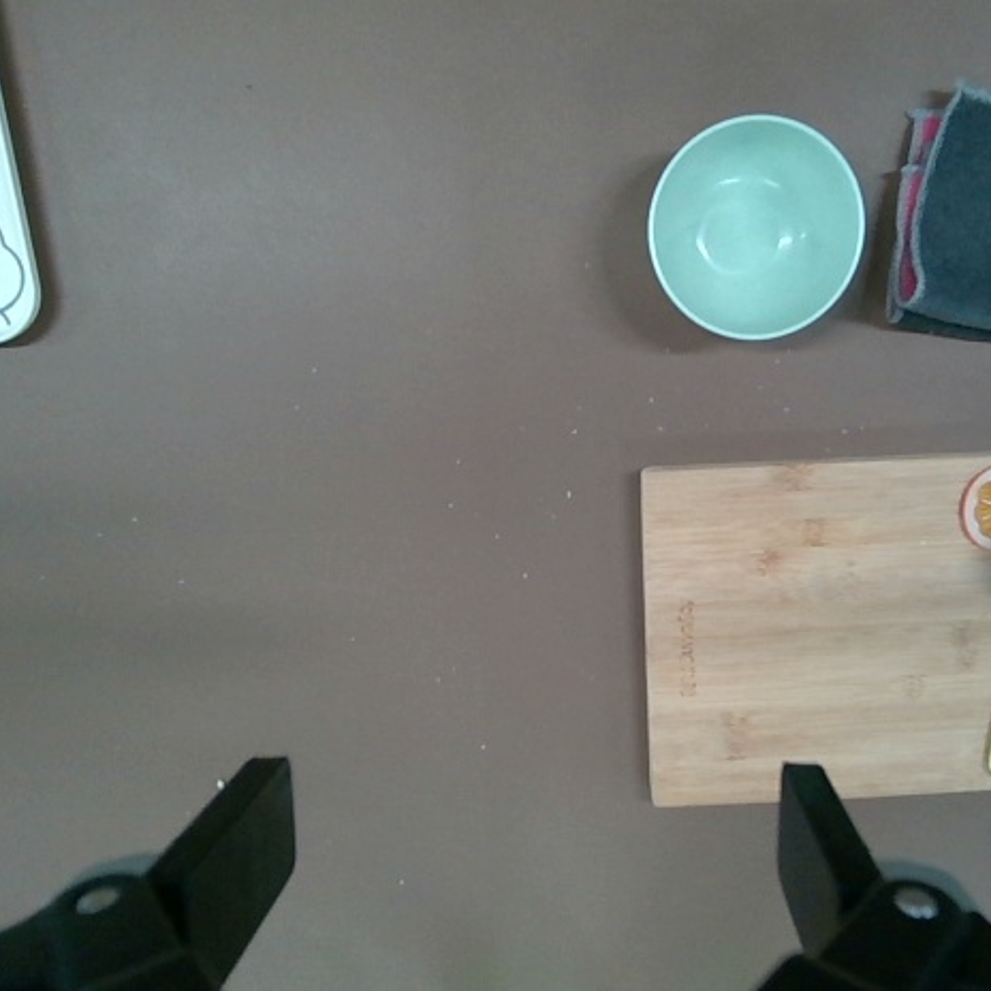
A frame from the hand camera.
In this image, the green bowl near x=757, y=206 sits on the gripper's right.
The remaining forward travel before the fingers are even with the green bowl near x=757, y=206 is 347 mm.
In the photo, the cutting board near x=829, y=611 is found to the right of the gripper.
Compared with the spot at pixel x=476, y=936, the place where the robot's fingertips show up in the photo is higher.
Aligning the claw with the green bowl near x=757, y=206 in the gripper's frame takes 108 mm right and 184 mm up.
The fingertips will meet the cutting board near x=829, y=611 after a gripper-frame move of 166 mm right, 69 mm down and 373 mm forward.
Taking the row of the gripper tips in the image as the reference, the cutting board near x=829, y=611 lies above it.
